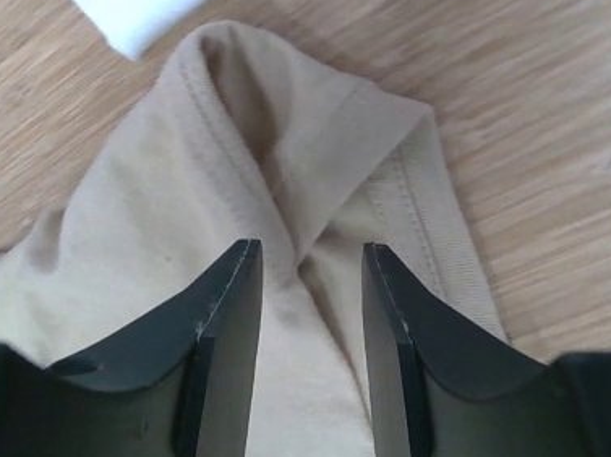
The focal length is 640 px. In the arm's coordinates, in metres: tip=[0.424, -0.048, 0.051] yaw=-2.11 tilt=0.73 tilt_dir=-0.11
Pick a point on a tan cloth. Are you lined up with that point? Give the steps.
Tan cloth: pixel (264, 145)
Spot straight below the gripper: (351, 220)
Offset right in the picture: about -0.024 m
Offset up in the picture: about 0.021 m
Picture right, in the arm's axes = (cos(yaw), sin(yaw)) = (cos(-2.11), sin(-2.11)) = (-0.513, -0.858)
Picture up, in the arm's axes = (-sin(yaw), cos(yaw)) = (0.858, -0.513)
Move = offset right * picture right + offset up * picture up = -0.024 * (-0.513, -0.858) + 0.021 * (0.858, -0.513) = (0.030, 0.010) m
Target = tip + move = (0.424, -0.048) + (0.030, 0.010) = (0.454, -0.038) m
Length of the move = sqrt(0.030^2 + 0.010^2) = 0.032 m
Lined up (within 0.02 m)? 0.032 >= 0.02, so no
